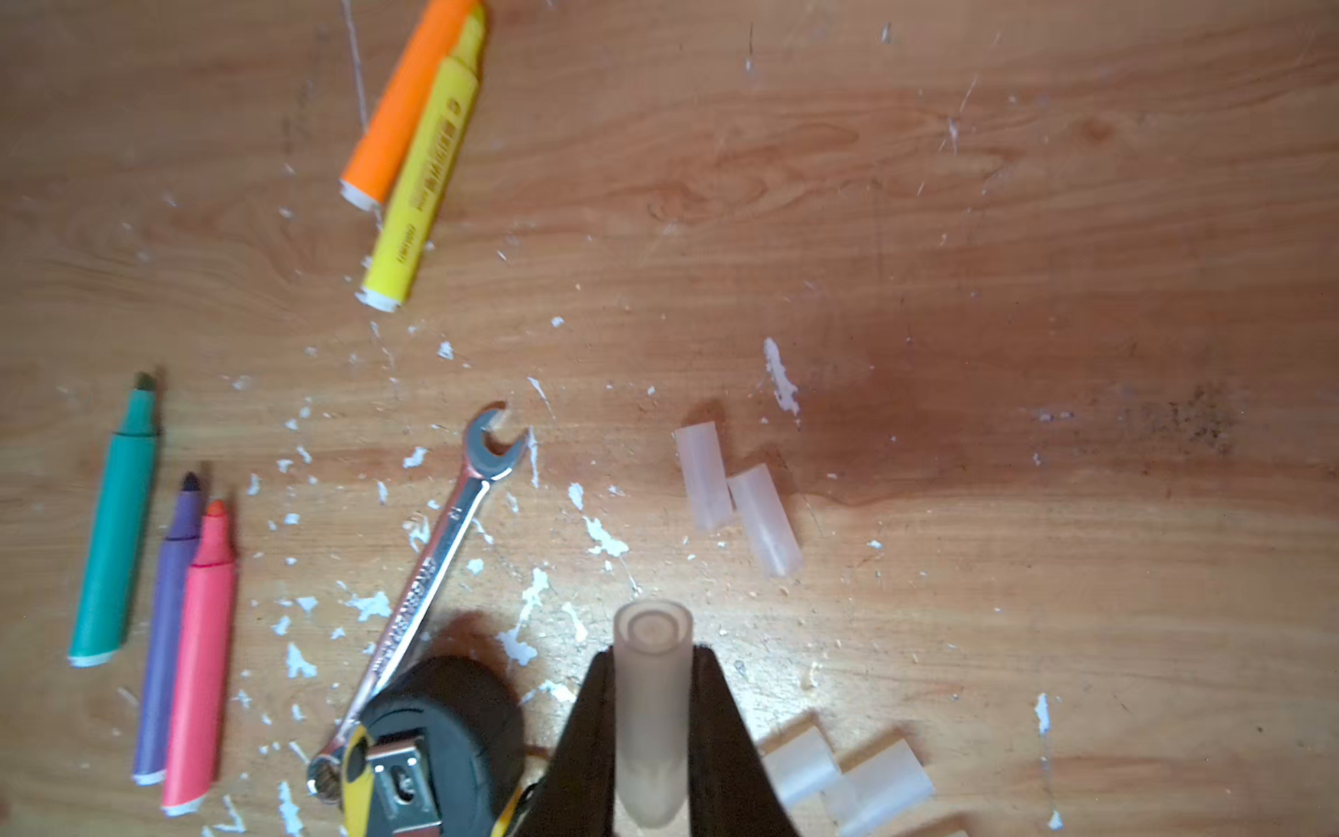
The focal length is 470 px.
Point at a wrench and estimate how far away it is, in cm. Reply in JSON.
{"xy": [485, 466], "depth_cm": 18.9}
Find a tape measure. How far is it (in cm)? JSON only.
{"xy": [434, 754], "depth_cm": 16.0}
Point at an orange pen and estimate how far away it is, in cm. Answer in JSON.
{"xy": [379, 155], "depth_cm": 19.4}
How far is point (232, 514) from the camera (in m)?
0.21
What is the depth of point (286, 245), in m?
0.21
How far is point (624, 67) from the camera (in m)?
0.19
